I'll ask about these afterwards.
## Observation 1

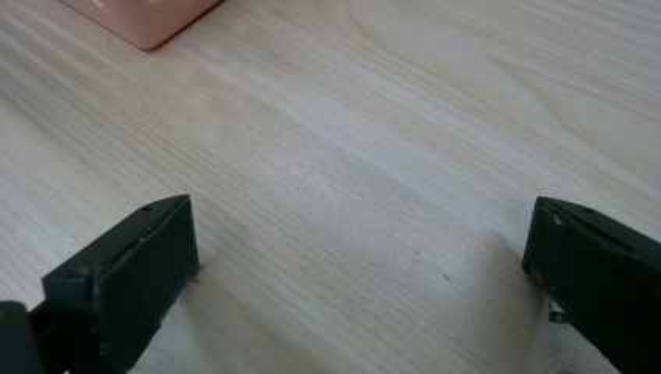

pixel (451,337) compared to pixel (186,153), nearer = pixel (451,337)
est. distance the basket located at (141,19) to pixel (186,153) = 6 centimeters
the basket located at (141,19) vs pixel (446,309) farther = the basket located at (141,19)
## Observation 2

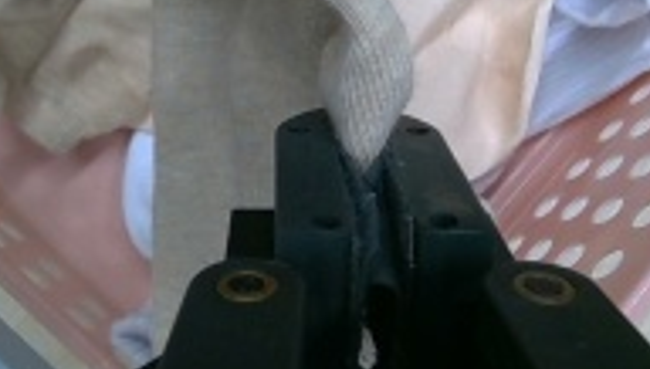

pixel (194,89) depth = 14 centimeters
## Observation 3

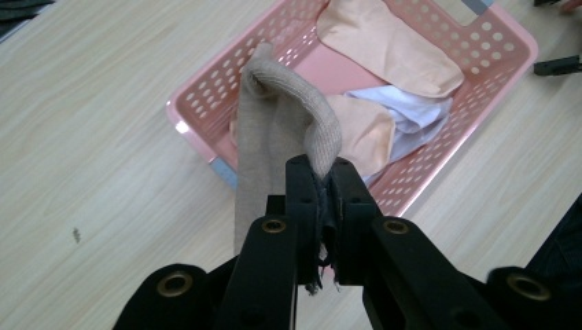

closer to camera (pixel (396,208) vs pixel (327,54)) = pixel (396,208)
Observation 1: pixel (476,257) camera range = 10 centimeters
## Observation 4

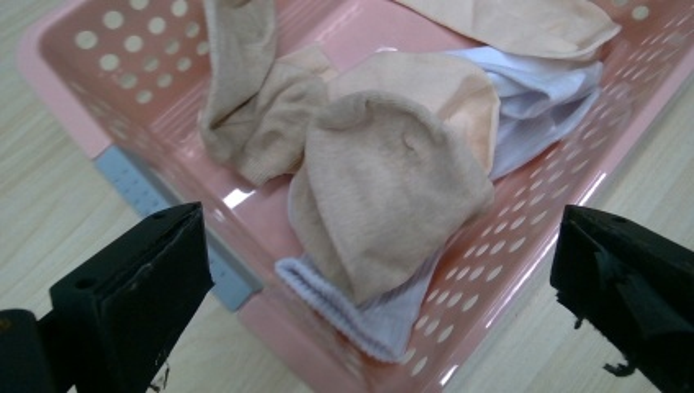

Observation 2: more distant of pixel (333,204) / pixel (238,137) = pixel (238,137)
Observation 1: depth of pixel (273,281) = 10 centimeters
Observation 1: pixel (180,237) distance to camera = 8 centimeters
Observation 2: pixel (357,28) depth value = 10 centimeters
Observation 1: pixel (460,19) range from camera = 15 centimeters
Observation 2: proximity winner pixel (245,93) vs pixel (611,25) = pixel (245,93)
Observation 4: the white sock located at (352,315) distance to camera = 16 centimeters
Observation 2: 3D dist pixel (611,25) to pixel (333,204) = 15 centimeters
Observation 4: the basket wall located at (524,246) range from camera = 13 centimeters
